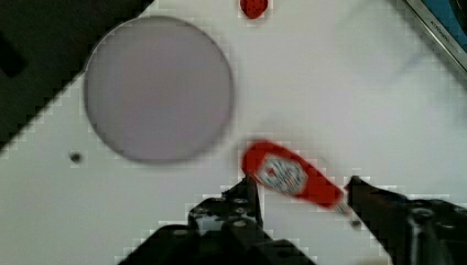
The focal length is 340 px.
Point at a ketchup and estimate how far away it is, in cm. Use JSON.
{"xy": [292, 177], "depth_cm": 54.2}
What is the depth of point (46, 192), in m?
0.529
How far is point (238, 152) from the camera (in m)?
0.554
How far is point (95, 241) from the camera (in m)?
0.544
